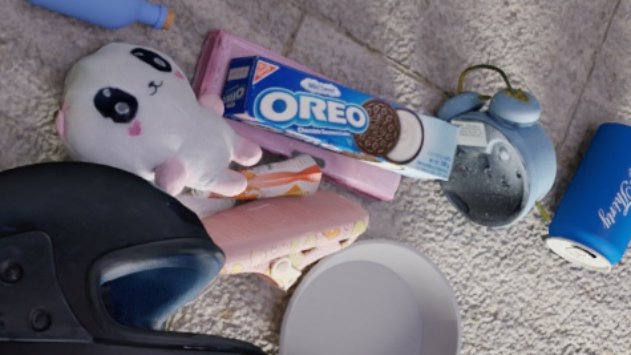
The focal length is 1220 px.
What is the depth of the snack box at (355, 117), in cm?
111.1
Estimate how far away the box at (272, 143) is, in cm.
114.9
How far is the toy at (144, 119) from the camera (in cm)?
103.4
